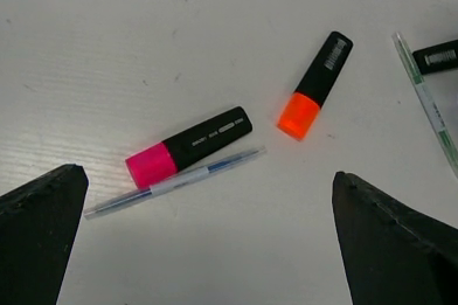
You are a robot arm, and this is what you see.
**Give me the width of the orange marker @ (311, 94), please. No need to be exact. Say it as you would aloud.**
twenty-five millimetres

**Can you tell how far the thin blue pen @ (205, 171) is from the camera? No need to be exact. Say it as you would aloud.**
three hundred sixty-nine millimetres

